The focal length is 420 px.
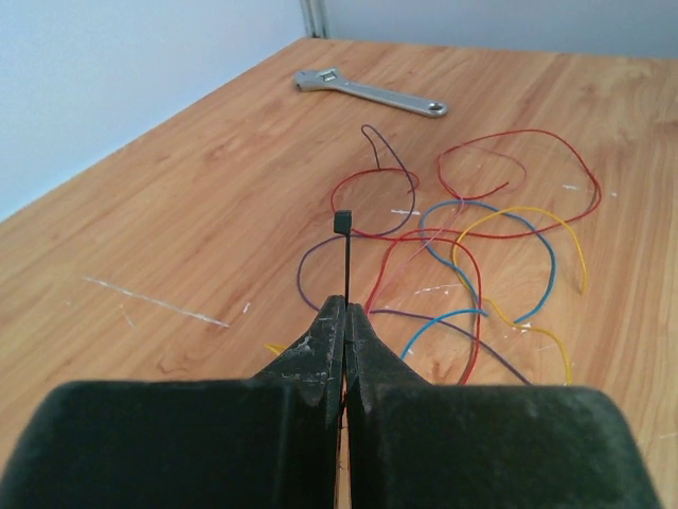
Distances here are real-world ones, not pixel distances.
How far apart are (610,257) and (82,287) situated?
1.398 feet

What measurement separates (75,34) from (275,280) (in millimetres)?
416

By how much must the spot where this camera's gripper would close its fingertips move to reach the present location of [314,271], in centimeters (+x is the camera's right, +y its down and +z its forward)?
(-2.4, -0.8, 17.9)

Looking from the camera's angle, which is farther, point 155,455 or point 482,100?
point 482,100

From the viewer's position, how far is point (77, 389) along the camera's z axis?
0.113ft

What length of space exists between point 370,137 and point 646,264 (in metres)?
0.291

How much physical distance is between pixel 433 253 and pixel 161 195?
0.303 m

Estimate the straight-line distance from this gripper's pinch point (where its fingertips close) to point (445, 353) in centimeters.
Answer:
13.4

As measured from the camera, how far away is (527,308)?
10.79 inches

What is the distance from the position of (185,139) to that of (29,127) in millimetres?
170

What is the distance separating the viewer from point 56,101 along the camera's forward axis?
1.594 feet

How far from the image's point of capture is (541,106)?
45.5 cm

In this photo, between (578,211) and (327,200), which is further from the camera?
(327,200)

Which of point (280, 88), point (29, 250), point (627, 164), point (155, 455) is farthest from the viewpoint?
point (280, 88)

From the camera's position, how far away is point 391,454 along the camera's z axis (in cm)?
3.2

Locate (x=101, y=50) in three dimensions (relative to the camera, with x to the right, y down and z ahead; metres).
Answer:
(-0.305, -0.259, 0.509)

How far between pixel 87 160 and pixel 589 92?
2.027 feet

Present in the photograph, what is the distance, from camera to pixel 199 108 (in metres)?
0.598

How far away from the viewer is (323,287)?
0.315 meters

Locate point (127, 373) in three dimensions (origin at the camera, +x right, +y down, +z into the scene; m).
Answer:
(-0.153, 0.081, 0.287)

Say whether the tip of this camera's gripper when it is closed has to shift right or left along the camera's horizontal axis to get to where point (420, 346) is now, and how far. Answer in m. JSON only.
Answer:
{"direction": "right", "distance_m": 0.049}

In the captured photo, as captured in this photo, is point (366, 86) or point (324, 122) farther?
point (366, 86)

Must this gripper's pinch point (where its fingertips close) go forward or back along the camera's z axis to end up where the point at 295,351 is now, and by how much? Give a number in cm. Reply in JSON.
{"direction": "back", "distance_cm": 5.4}

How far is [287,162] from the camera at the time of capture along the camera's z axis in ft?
1.485

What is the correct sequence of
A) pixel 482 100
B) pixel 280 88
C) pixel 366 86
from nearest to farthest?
pixel 482 100 → pixel 366 86 → pixel 280 88

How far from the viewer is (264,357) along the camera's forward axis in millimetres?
279

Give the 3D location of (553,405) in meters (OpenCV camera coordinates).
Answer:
(0.017, 0.012, 0.033)
